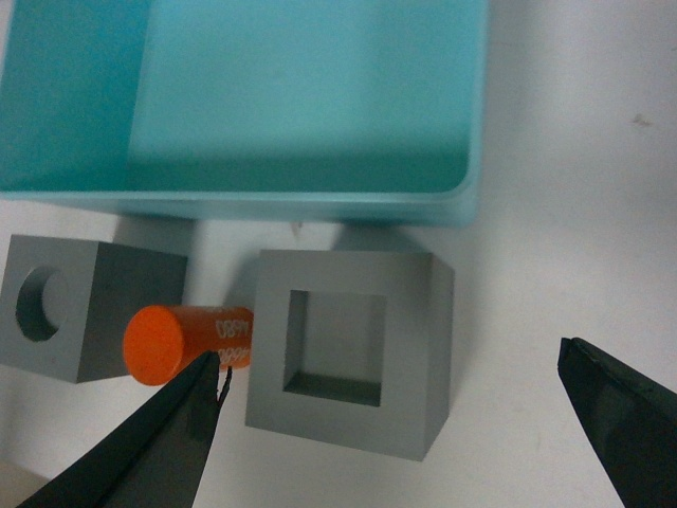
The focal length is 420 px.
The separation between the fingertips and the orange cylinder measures 0.165 metres.
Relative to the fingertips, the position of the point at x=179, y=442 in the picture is lower.
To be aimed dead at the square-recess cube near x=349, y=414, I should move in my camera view down.
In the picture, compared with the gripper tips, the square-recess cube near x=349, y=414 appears lower.
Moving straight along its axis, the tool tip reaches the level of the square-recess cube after 0.052 metres.
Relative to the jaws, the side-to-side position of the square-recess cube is 0.003 metres left.
